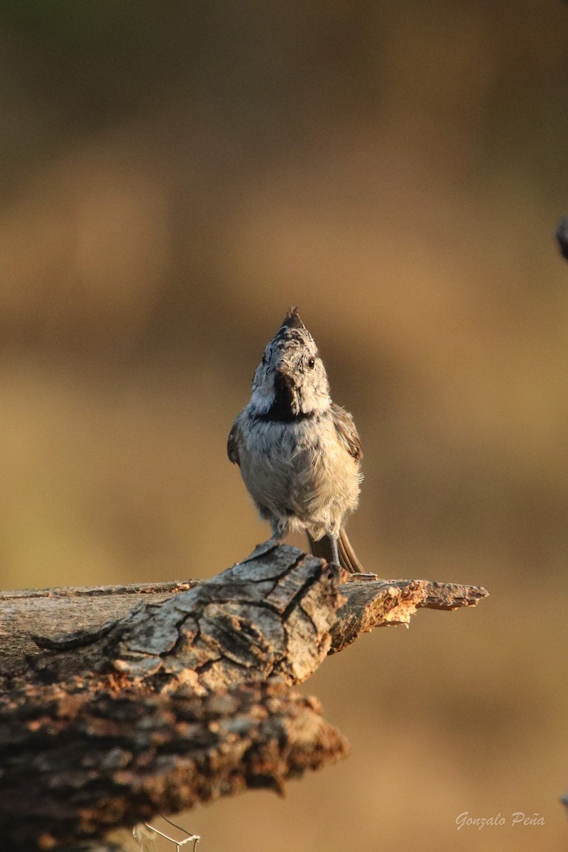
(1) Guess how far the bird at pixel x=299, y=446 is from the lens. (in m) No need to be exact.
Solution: 0.53 meters
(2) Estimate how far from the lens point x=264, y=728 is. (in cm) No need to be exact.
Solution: 30 centimeters
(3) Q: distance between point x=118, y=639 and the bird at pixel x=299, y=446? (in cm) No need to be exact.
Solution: 19 centimeters
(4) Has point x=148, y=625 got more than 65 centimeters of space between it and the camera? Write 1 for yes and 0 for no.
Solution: 0
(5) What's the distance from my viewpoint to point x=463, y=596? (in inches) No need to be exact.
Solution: 17 inches
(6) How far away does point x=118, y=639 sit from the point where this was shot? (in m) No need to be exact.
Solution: 0.35 meters
